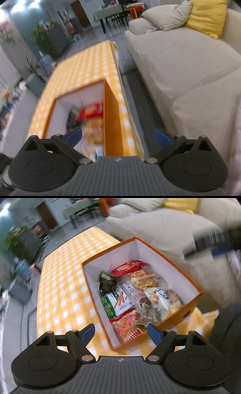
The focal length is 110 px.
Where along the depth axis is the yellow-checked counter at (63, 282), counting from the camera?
516 mm
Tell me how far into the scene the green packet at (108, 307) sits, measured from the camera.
338 mm
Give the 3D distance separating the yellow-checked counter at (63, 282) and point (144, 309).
434 mm
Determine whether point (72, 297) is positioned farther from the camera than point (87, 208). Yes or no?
no
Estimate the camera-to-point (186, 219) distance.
538 mm
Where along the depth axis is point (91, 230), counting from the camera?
824 mm
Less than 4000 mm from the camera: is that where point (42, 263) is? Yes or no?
yes
